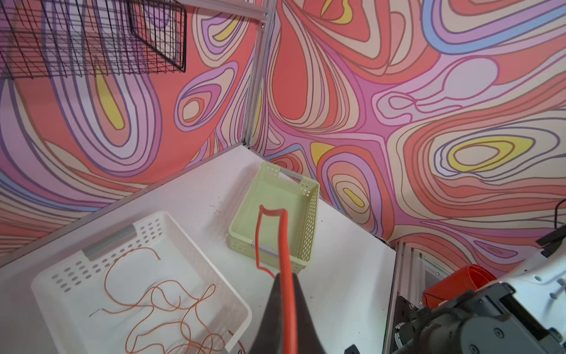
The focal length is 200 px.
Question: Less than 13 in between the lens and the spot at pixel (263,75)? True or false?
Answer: false

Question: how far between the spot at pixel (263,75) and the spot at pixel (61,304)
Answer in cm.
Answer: around 75.4 cm

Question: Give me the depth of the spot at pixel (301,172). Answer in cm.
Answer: around 83.4 cm

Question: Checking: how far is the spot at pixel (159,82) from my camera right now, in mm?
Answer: around 495 mm

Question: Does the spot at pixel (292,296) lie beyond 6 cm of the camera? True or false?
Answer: true

